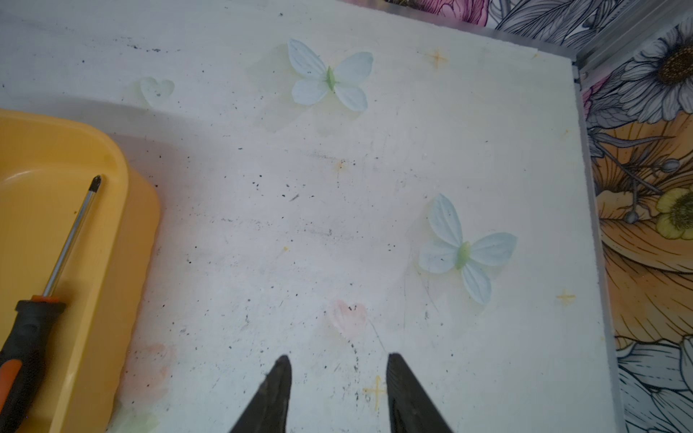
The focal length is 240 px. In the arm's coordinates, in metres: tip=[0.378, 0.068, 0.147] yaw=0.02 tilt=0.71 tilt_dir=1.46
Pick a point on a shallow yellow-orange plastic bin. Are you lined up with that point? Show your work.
Shallow yellow-orange plastic bin: at (54, 152)
Going straight down, the gripper lands at: (325, 318)
Offset right in the image ≈ -0.237 m
Offset up in the image ≈ 0.129 m
Image right, in the arm's axes = (cos(yaw), sin(yaw)) = (cos(0.02), sin(0.02)) = (1.000, 0.020)
Image up, in the arm's axes = (-sin(yaw), cos(yaw)) = (-0.020, 1.000)
Move = offset right × image right + offset up × image up = -0.237 × (1.000, 0.020) + 0.129 × (-0.020, 1.000) = (-0.240, 0.124) m
New position = tip + move = (0.378, 0.068) + (-0.240, 0.124) = (0.138, 0.192) m
Distance to move = √((-0.240)² + 0.124²) = 0.270 m
Lined up (within 0.02 m)? 0.270 ≥ 0.02, so no
